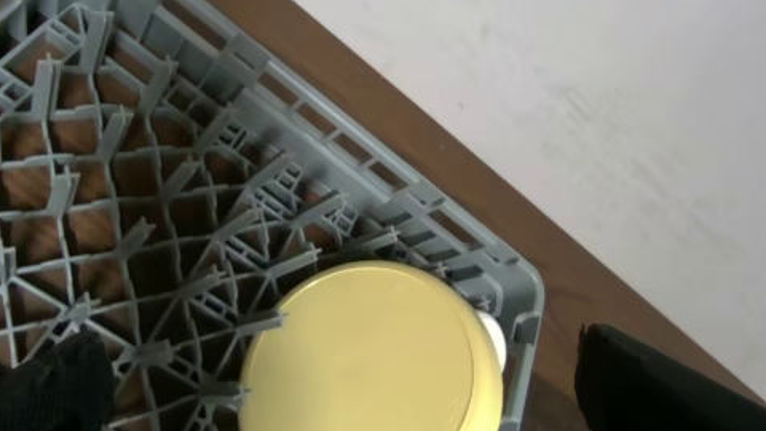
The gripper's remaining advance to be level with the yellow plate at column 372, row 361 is 182 millimetres.
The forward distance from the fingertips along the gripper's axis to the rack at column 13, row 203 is 243 millimetres.
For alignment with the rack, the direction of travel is left.
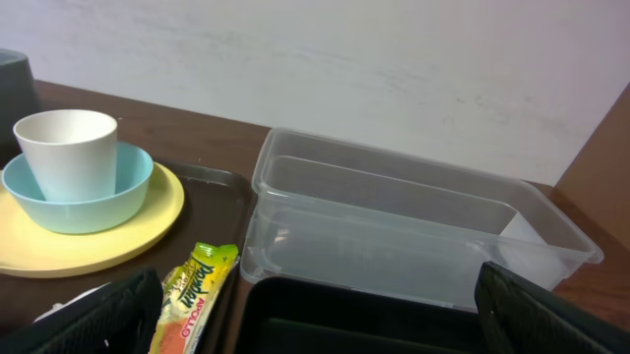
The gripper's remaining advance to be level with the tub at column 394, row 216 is 147 millimetres.
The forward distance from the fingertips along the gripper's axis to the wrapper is 109 millimetres.
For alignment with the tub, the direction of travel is right.
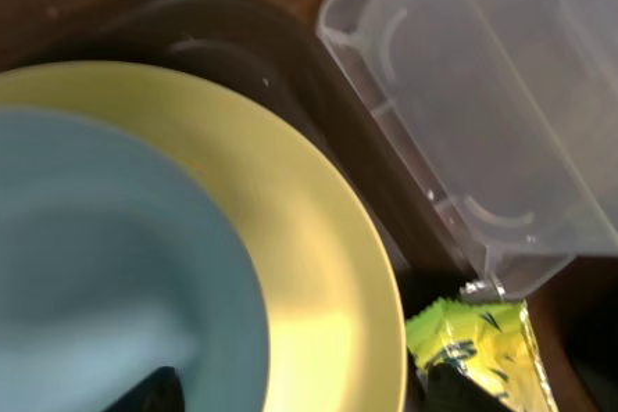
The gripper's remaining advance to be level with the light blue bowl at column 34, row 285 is 49 millimetres.
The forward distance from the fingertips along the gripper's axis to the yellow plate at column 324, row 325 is 57 millimetres.
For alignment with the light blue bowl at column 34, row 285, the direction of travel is left.
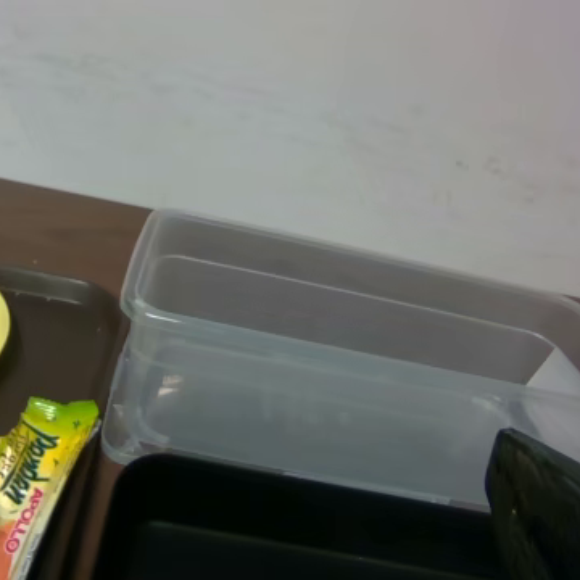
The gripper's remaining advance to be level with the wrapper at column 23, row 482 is 111 millimetres.
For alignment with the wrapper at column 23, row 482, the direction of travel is left.
